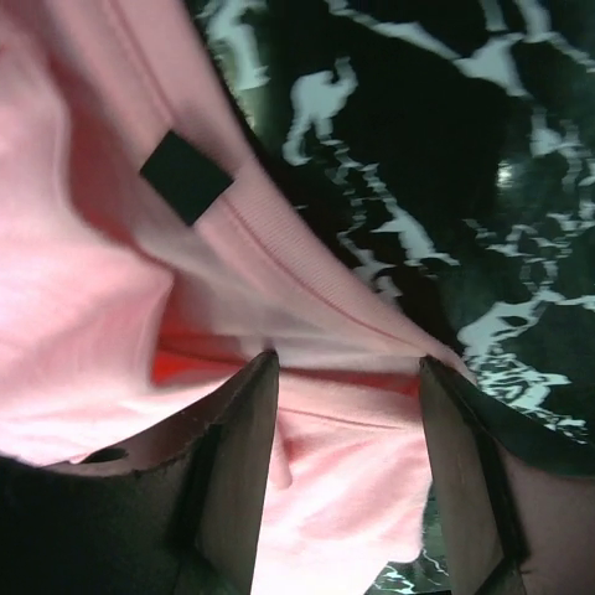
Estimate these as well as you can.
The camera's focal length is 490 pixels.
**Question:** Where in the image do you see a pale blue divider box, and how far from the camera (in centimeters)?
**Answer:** I can't spot any pale blue divider box.

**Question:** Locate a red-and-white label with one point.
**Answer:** This photo doesn't show any red-and-white label.

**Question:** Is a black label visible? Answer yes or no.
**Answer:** Yes

